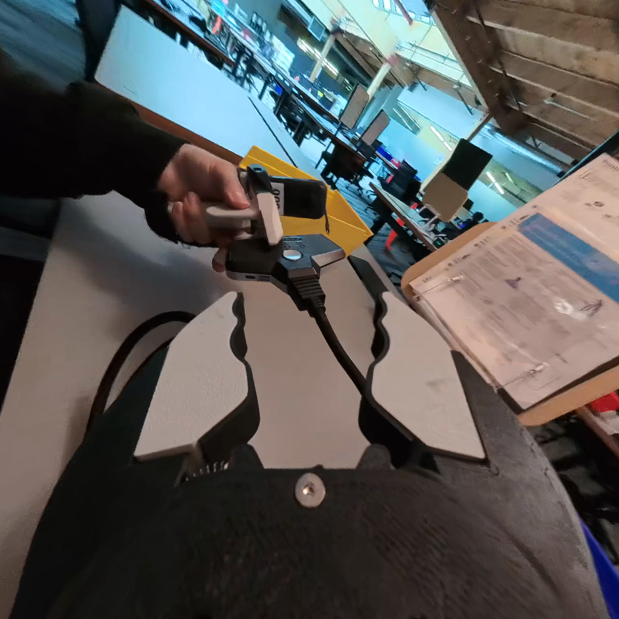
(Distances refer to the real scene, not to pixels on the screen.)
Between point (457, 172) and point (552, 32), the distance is 13.5 feet.
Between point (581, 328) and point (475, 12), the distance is 22.1 feet.
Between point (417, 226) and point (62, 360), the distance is 7.3 feet.
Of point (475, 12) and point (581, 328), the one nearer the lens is point (581, 328).
